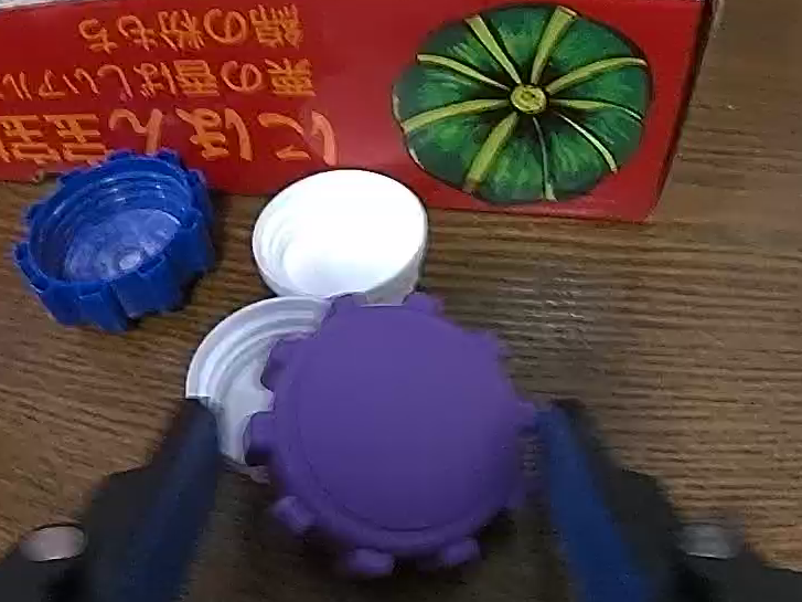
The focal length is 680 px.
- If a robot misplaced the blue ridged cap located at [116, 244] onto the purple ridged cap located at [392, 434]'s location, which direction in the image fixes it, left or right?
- left
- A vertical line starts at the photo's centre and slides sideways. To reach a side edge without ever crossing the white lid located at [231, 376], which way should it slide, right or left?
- right
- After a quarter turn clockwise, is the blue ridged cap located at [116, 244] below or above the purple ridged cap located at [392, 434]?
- above
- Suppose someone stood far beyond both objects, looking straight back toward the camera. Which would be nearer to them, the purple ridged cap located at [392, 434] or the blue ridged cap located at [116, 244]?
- the blue ridged cap
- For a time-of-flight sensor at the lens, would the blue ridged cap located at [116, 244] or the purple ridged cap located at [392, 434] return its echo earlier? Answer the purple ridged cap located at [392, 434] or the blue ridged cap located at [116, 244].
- the purple ridged cap
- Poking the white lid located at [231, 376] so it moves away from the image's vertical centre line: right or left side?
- right
